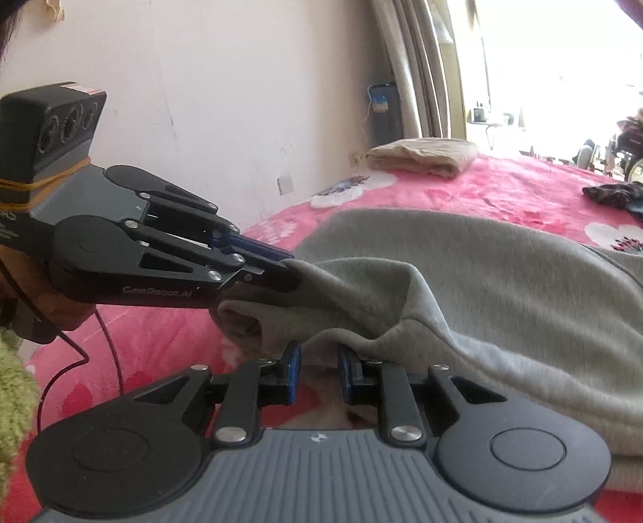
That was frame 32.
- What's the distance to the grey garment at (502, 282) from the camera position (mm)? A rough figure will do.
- 221 mm
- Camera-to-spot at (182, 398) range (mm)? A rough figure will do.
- 68 mm
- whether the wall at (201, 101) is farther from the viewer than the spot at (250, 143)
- nope
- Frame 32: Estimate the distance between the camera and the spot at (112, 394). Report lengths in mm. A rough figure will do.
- 210 mm
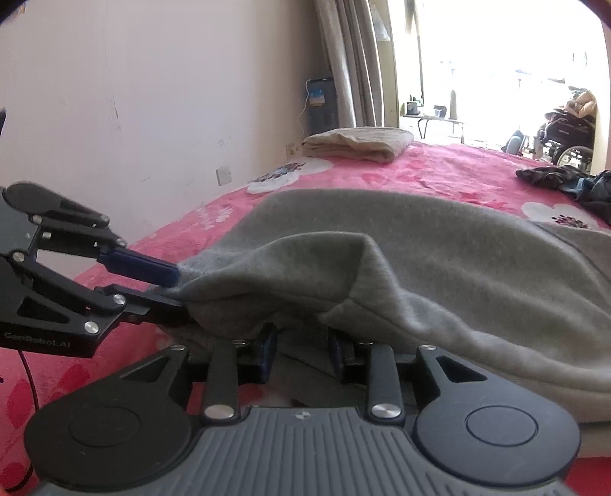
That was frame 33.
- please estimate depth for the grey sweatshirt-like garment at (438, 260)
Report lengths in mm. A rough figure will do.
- 218 mm
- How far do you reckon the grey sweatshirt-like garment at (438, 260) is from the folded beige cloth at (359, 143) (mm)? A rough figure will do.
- 435 mm
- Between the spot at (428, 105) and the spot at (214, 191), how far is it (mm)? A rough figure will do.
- 1726 mm
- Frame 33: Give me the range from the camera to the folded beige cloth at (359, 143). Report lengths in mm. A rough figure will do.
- 569 mm
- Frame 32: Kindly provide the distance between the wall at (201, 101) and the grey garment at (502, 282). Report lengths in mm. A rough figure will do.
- 1169 mm
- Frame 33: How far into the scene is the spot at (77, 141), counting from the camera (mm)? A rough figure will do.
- 686 mm
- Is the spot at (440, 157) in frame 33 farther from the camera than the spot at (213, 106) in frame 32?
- nope
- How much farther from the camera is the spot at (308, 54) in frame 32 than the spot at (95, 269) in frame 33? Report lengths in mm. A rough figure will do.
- 844 mm
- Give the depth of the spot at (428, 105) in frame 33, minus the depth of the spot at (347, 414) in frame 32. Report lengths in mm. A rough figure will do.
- 1629 mm
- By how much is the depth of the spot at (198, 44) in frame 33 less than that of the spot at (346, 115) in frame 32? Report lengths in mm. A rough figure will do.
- 553 mm
